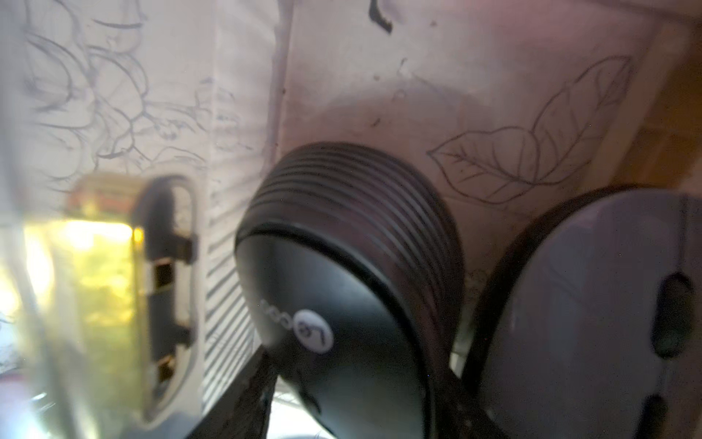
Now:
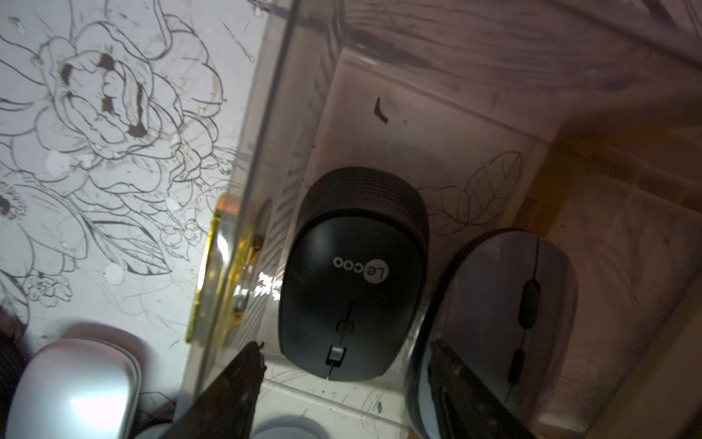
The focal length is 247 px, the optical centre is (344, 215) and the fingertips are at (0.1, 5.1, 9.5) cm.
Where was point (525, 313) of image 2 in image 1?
[665, 332]
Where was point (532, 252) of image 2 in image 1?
[671, 223]
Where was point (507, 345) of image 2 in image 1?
[630, 390]
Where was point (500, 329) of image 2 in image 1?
[614, 365]
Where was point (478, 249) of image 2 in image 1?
[559, 229]
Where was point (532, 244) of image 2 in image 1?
[670, 208]
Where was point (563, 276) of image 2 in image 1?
out of view
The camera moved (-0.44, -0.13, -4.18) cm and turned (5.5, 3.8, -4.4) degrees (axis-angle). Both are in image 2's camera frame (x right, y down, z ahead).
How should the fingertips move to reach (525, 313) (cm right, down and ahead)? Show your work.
In image 1: (665, 332)
Lens distortion: small
Without the rotation = (665, 332) rotated by (-5.5, -3.8, 4.4) degrees = (630, 375)
Disparity in x = 630 - 525 = 105 px
Pixels from centre = 630 - 344 = 286 px
Depth = (focal length × move right - pixels from centre × move ahead) / disparity = (247 × (-0.44) - 286 × (-4.18)) / 105 = (-108.68 - (-1195.48)) / 105 = 1086.8 / 105 = 10.4 cm
Right of the camera ≈ 7.6 cm
Down from the camera ≈ 3.9 cm
Offset = (right, down, depth) - fingertips = (7.6, 3.9, 10.4) - (0.1, 5.1, 9.5) = (7.5, -1.2, 0.9) cm
Is that point where the fingertips would close? no
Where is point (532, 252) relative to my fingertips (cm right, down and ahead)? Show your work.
In image 1: (671, 223)
Lens distortion: small
Without the rotation = (671, 223) rotated by (-5.5, -3.8, 4.4) degrees = (631, 268)
Disparity in x = 631 - 532 = 99 px
Pixels from centre = 631 - 344 = 287 px
Depth = (focal length × move right - pixels from centre × move ahead) / disparity = (247 × (-0.44) - 287 × (-4.18)) / 99 = (-108.68 - (-1199.66)) / 99 = 1090.98 / 99 = 11.0 cm
Right of the camera = (x - centre x) × depth / focal length = (532 - 344) × 11.0 / 247 = 8.4 cm
Down from the camera = (y - centre y) × depth / focal length = (252 - 215) × 11.0 / 247 = 1.6 cm
Offset = (right, down, depth) - fingertips = (8.4, 1.6, 11.0) - (0.1, 5.1, 9.5) = (8.3, -3.5, 1.5) cm
Is that point where the fingertips would close? no
